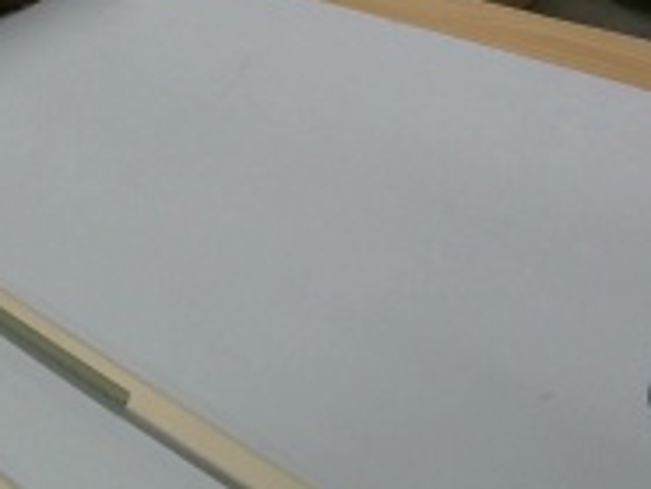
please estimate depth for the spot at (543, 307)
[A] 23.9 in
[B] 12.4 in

B

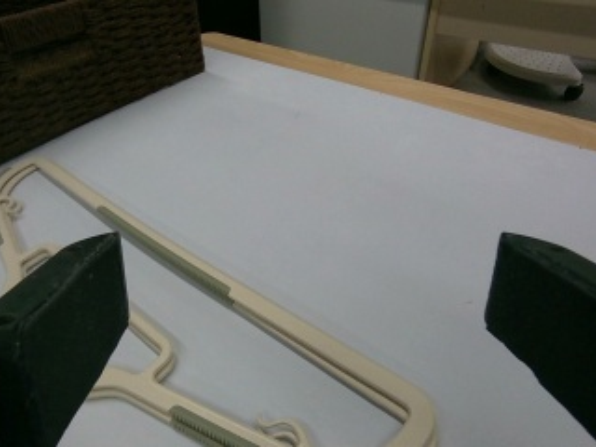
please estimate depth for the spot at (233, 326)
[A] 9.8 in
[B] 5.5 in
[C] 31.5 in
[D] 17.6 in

A

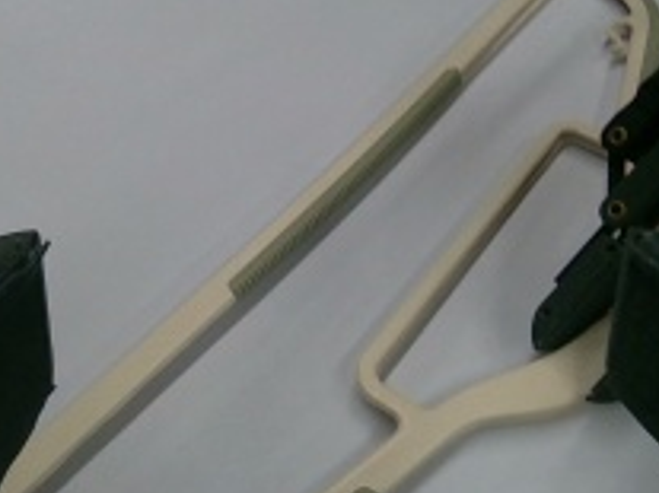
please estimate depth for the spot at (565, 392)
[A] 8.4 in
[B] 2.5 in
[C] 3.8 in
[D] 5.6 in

A

